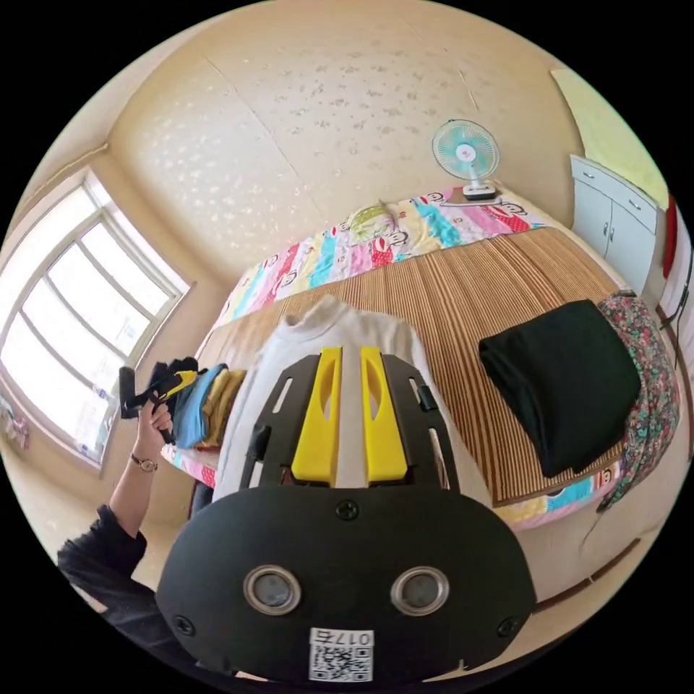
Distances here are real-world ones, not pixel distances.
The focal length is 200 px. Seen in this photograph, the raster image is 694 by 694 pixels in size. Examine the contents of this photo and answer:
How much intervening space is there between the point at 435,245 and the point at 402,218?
0.45 metres

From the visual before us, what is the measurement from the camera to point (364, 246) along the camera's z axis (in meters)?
1.02

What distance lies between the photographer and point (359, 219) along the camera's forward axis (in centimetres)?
117.0

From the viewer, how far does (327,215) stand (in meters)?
1.36

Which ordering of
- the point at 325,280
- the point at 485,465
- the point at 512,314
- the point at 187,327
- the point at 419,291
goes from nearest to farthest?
1. the point at 485,465
2. the point at 512,314
3. the point at 419,291
4. the point at 325,280
5. the point at 187,327

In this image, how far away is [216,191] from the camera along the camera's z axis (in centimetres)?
113.9

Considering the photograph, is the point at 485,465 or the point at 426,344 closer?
the point at 485,465

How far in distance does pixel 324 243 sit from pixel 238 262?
1016 millimetres

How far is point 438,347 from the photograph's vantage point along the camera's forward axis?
1.667 ft

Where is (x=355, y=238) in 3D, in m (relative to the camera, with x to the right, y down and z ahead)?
(0.050, -0.697, 1.128)

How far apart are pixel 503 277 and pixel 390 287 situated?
408 mm

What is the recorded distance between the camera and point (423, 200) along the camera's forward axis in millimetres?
1085

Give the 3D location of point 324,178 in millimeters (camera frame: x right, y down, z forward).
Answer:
(-163, -1240, 1120)

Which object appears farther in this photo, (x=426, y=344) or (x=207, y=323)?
(x=207, y=323)

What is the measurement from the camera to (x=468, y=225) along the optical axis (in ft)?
2.44

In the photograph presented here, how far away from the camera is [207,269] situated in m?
1.75

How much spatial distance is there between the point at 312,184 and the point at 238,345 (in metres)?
1.24

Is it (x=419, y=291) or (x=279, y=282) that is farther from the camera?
(x=279, y=282)

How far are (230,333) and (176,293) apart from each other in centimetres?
121.3

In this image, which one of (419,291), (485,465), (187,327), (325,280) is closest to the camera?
(485,465)

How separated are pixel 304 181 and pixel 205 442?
1656 mm

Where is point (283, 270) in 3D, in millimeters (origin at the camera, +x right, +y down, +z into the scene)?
(-458, -592, 1339)

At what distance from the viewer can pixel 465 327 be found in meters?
0.50
